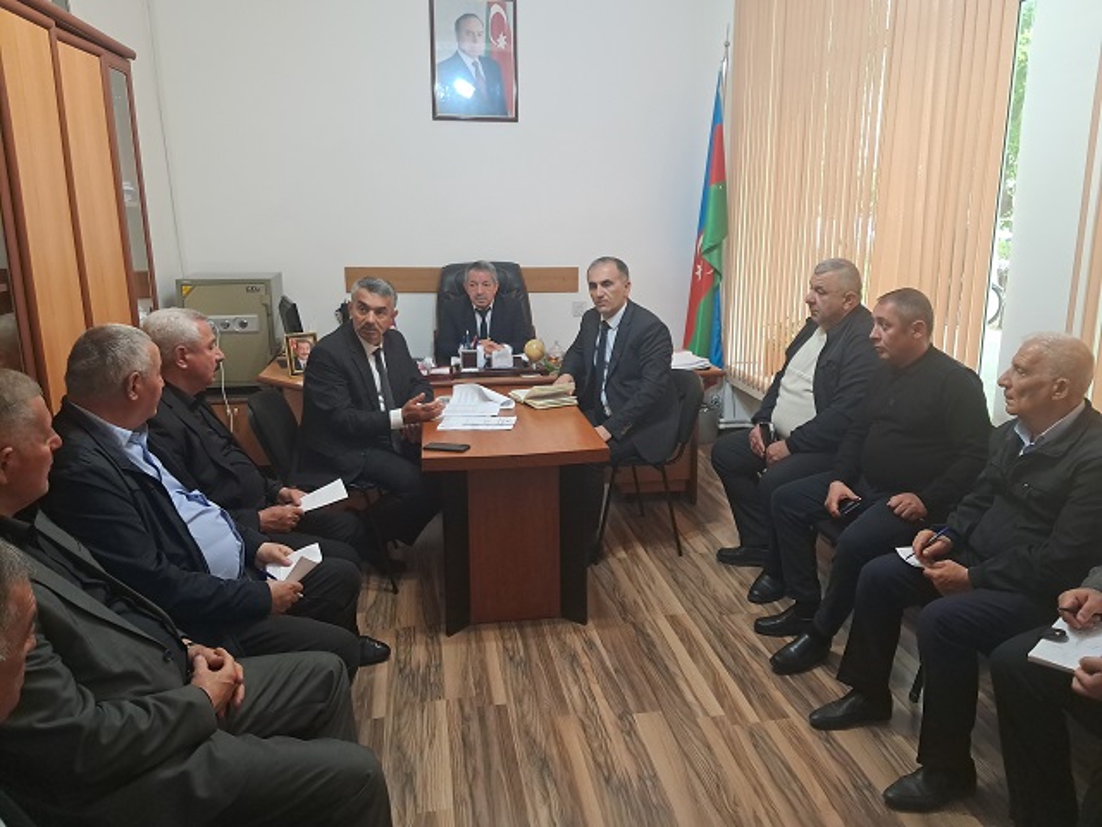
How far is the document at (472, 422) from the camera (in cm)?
340.7
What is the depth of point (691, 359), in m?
4.388
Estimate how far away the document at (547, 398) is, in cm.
370.6
